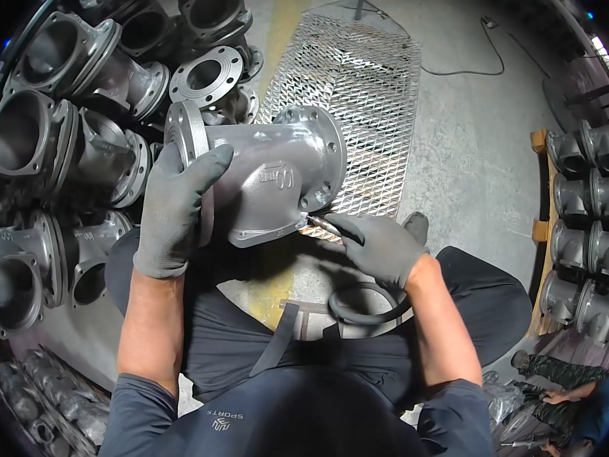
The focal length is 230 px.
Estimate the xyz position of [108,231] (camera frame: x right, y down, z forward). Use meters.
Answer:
(-0.521, 0.003, 0.458)

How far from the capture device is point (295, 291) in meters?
0.74

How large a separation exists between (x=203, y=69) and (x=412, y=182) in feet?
2.46

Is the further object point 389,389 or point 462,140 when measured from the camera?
point 462,140

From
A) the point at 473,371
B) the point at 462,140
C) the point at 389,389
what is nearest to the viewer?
the point at 473,371

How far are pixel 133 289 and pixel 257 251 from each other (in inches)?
19.96

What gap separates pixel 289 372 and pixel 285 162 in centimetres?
31.2

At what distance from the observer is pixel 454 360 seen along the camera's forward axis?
221 millimetres

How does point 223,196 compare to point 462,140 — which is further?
point 462,140

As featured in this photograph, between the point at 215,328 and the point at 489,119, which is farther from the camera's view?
the point at 489,119

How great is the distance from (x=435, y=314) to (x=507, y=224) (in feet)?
2.90

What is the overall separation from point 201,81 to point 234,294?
0.69 meters

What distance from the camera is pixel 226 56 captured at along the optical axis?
1.557 feet

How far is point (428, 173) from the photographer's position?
28.54 inches

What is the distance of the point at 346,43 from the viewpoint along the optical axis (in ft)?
1.68

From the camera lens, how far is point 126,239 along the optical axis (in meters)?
0.27

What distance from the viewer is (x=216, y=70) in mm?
487

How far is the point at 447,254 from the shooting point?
0.55 meters

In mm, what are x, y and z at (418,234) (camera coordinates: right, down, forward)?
(355, 17, 667)

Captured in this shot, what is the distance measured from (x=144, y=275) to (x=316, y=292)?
1.959 ft

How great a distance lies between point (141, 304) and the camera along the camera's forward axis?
8.00 inches

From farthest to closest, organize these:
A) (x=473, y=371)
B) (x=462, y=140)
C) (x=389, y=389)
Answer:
(x=462, y=140) → (x=389, y=389) → (x=473, y=371)

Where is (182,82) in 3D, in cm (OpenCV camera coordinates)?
(-33.4, -39.8, 47.8)
